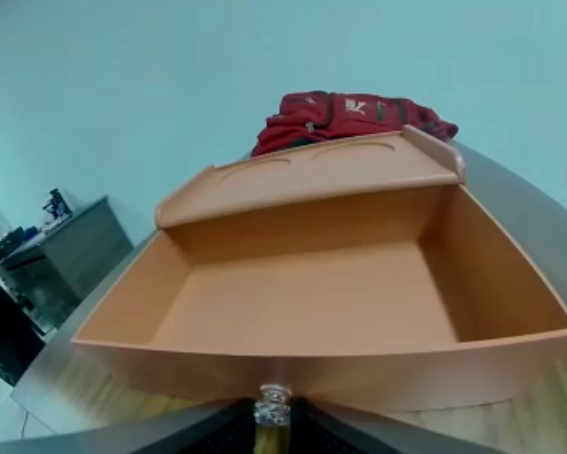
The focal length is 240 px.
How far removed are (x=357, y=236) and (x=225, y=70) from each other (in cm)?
92.1

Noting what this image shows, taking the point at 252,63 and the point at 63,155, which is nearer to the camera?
the point at 252,63

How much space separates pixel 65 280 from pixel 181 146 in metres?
0.823

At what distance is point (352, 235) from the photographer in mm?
202

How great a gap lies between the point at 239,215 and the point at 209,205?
29 mm

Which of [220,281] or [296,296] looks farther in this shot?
[220,281]

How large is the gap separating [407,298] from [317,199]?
9.4cm

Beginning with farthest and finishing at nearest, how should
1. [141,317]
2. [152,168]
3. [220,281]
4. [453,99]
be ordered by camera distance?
1. [152,168]
2. [453,99]
3. [220,281]
4. [141,317]

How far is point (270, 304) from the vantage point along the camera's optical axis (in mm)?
162

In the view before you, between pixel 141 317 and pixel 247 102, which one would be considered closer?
pixel 141 317

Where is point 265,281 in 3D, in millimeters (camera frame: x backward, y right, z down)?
(-183, -14, 42)

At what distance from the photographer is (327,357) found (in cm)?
8.9

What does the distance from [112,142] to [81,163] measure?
27.7 cm

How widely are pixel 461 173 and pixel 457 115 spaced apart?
0.884 m

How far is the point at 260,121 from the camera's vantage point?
929 mm

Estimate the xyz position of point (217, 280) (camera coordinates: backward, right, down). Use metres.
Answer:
(-0.203, -0.058, 0.045)

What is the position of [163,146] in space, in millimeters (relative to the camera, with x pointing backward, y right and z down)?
(-1028, -516, -373)

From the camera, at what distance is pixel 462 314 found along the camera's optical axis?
0.432 ft

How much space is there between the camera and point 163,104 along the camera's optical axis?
94.0 cm

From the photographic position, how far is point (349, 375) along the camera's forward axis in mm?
90

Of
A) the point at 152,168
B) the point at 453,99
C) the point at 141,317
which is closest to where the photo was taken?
the point at 141,317

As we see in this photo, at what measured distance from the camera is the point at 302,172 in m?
0.212

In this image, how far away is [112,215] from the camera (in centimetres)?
121.6
